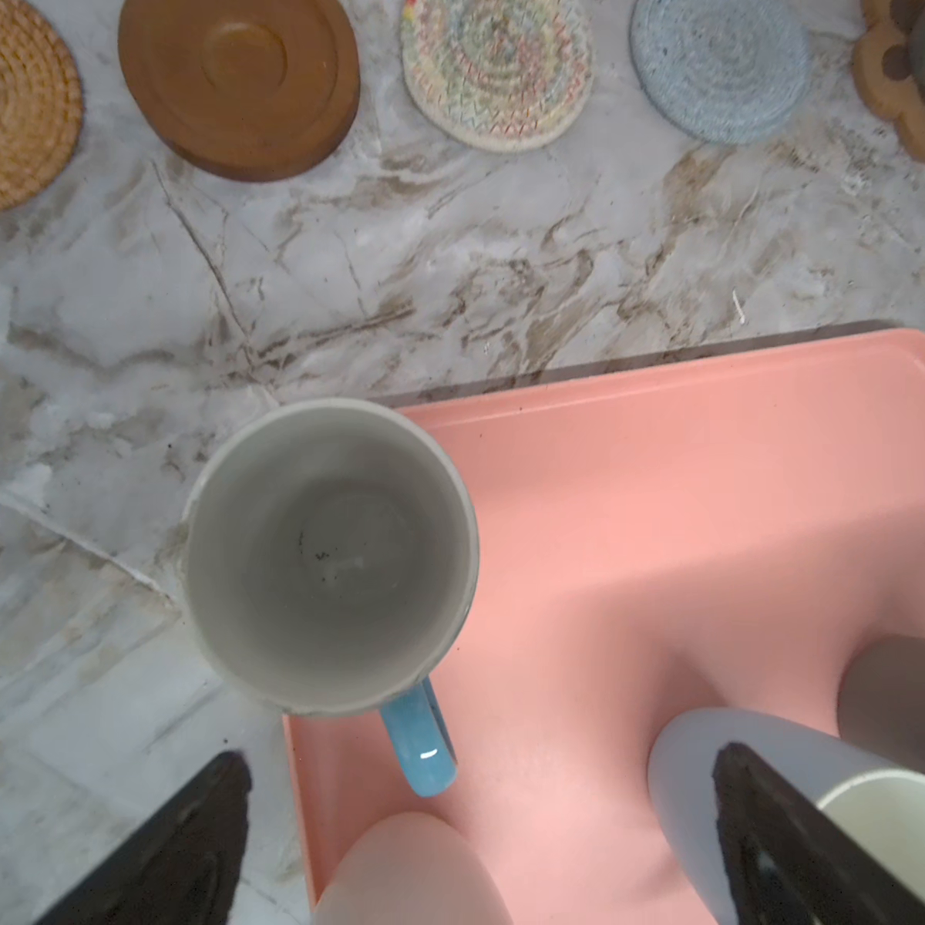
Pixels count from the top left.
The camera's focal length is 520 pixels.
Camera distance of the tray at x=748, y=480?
28 centimetres

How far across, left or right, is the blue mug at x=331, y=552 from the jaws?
7 centimetres left

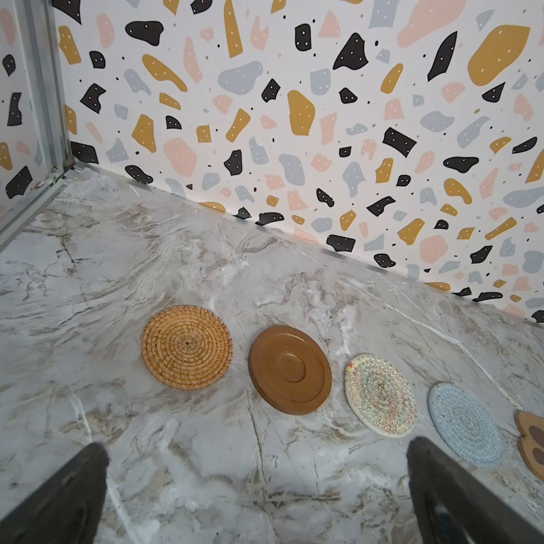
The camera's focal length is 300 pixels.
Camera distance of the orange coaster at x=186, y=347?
36 centimetres

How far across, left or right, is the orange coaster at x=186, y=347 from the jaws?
8 centimetres left

